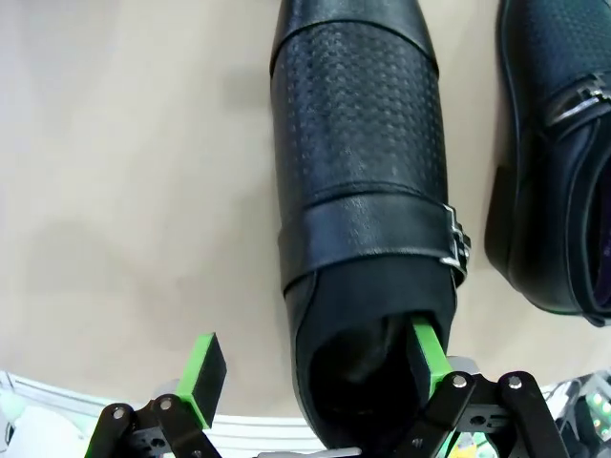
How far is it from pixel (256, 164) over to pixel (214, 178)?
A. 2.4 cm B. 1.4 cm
A
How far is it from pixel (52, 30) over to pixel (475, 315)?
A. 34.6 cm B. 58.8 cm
A
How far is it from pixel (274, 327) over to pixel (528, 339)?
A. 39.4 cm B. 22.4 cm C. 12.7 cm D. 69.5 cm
B
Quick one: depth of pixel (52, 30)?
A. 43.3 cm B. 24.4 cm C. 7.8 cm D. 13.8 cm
D
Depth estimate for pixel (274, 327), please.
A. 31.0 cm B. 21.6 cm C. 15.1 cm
B
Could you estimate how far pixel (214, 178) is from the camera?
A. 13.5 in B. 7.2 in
B
